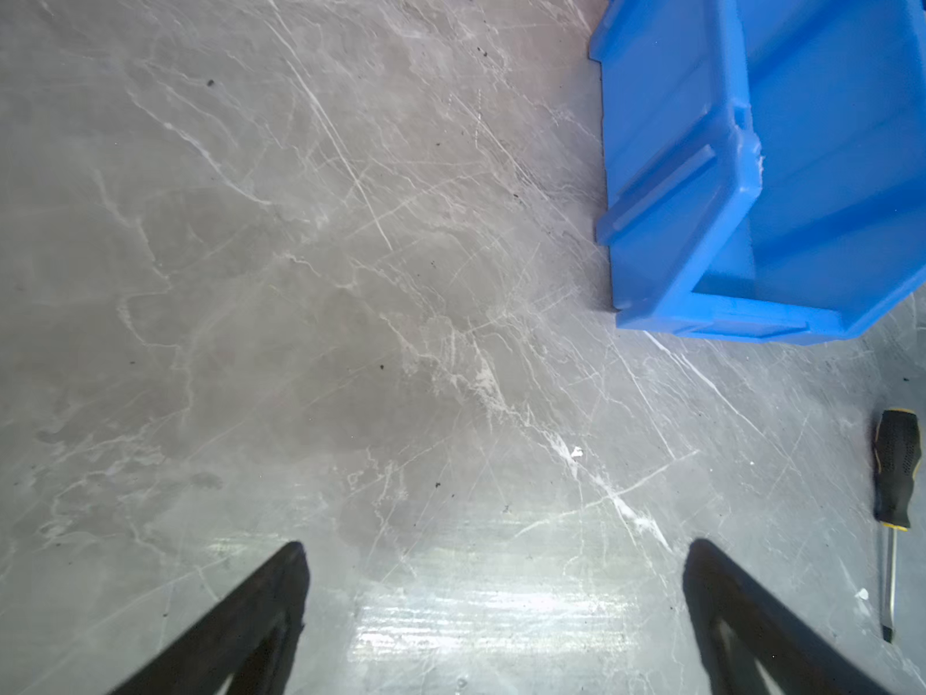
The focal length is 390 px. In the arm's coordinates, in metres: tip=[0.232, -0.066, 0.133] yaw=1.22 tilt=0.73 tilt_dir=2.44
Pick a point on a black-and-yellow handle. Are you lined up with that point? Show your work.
Black-and-yellow handle: at (897, 447)
Spot straight below the gripper: (431, 493)
Gap right in the picture ≈ 0.351 m
Gap up in the picture ≈ 0.017 m
Picture right, in the arm's axes = (cos(yaw), sin(yaw)) = (cos(1.22), sin(1.22)) = (0.344, 0.939)
Picture up, in the arm's axes = (-sin(yaw), cos(yaw)) = (-0.939, 0.344)
Move = gap right · picture right + gap up · picture up = 0.351 · (0.344, 0.939) + 0.017 · (-0.939, 0.344) = (0.105, 0.335) m
New position = tip + move = (0.232, -0.066) + (0.105, 0.335) = (0.337, 0.269) m
Distance to move = √(0.105² + 0.335²) = 0.351 m
Lined up (within 0.02 m)? 0.351 ≥ 0.02, so no
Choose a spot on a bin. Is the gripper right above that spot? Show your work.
Bin: at (785, 213)
Spot straight below the gripper: (431, 493)
Gap right in the picture ≈ 0.238 m
Gap up in the picture ≈ 0.169 m
Picture right, in the arm's axes = (cos(yaw), sin(yaw)) = (cos(1.22), sin(1.22)) = (0.344, 0.939)
Picture up, in the arm's axes = (-sin(yaw), cos(yaw)) = (-0.939, 0.344)
Move = gap right · picture right + gap up · picture up = 0.238 · (0.344, 0.939) + 0.169 · (-0.939, 0.344) = (-0.077, 0.282) m
New position = tip + move = (0.232, -0.066) + (-0.077, 0.282) = (0.155, 0.216) m
Distance to move = √((-0.077)² + 0.282²) = 0.292 m
Lined up (within 0.02 m)? 0.292 ≥ 0.02, so no
